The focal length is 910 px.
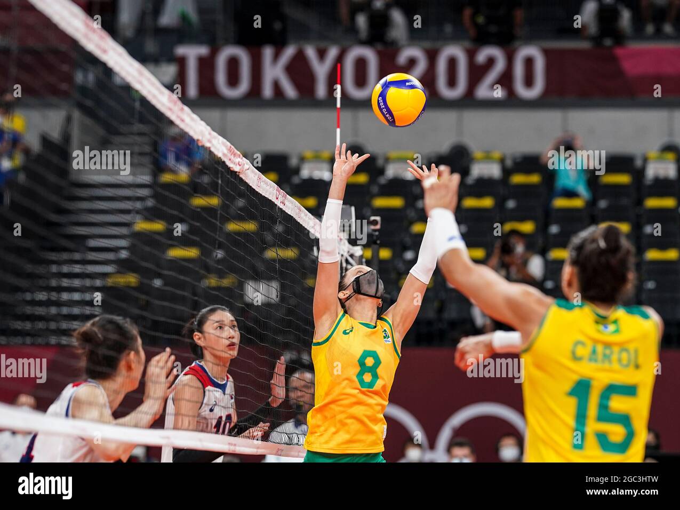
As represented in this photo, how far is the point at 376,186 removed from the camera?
46.9 ft

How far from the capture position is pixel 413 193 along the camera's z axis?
14.2 metres

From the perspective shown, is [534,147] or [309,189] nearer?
[309,189]

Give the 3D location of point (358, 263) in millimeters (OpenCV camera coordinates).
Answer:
(144, 66, 7211)

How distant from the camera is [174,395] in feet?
19.5

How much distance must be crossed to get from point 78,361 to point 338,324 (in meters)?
5.92

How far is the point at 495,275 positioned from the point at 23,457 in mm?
2887

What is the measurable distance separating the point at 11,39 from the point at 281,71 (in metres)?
4.28

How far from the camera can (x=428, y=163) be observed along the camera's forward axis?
15.2m

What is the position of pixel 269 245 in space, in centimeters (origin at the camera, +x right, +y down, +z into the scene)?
(-79, -11, 1022)

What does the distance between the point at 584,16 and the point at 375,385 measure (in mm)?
13058

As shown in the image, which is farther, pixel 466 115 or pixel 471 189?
pixel 466 115

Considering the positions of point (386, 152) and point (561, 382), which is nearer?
point (561, 382)

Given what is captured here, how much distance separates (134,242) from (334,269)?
7.58 meters

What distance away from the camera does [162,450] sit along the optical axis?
655cm

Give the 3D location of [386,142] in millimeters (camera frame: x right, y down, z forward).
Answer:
(881, -2106, 17033)

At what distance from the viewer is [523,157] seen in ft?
49.1

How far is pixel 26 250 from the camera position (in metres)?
12.7

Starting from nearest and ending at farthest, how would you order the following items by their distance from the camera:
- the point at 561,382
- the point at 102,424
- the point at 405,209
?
the point at 561,382
the point at 102,424
the point at 405,209

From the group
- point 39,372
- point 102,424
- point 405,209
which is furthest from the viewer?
point 405,209

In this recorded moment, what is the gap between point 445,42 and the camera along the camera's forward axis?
55.4 ft

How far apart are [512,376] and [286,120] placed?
7813 mm

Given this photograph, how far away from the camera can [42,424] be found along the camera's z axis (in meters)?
3.93
